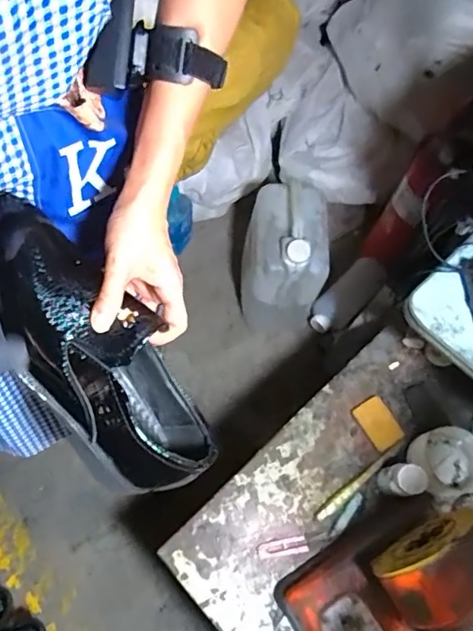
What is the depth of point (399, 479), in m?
0.683
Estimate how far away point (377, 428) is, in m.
0.760
